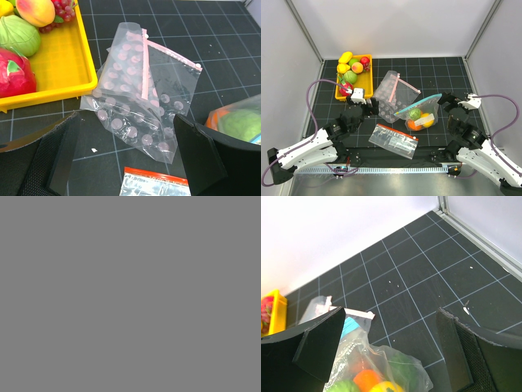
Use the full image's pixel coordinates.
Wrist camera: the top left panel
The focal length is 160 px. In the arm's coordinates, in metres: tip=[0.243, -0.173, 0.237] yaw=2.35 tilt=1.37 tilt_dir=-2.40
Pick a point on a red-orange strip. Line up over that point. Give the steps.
Red-orange strip: pixel (156, 175)
Spot straight below the gripper: (110, 155)
Gap right in the picture: about 0.097 m
Gap up in the picture: about -0.038 m
Picture right, in the arm's axes = (cos(yaw), sin(yaw)) = (cos(2.35), sin(2.35)) = (-0.703, 0.711)
Picture up, in the arm's axes = (-sin(yaw), cos(yaw)) = (-0.711, -0.703)
Move = gap right * picture right + gap up * picture up = 0.097 * (-0.703, 0.711) + (-0.038) * (-0.711, -0.703) = (-0.041, 0.096) m
Goal = tip + move = (0.243, -0.173) + (-0.041, 0.096) = (0.202, -0.077) m
Length of the move = sqrt((-0.041)^2 + 0.096^2) = 0.104 m
Lined up before the move (within 0.02 m)? 0.104 >= 0.02, so no
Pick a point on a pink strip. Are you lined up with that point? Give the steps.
Pink strip: pixel (145, 77)
Spot straight below the gripper: (110, 155)
Gap right in the picture: about 0.079 m
Gap up in the picture: about 0.192 m
Picture right, in the arm's axes = (cos(yaw), sin(yaw)) = (cos(2.35), sin(2.35)) = (-0.703, 0.711)
Picture up, in the arm's axes = (-sin(yaw), cos(yaw)) = (-0.711, -0.703)
Move = gap right * picture right + gap up * picture up = 0.079 * (-0.703, 0.711) + 0.192 * (-0.711, -0.703) = (-0.192, -0.079) m
Goal = tip + move = (0.243, -0.173) + (-0.192, -0.079) = (0.051, -0.252) m
Length of the move = sqrt((-0.192)^2 + (-0.079)^2) = 0.208 m
Lined up (within 0.02 m)? 0.208 >= 0.02, so no
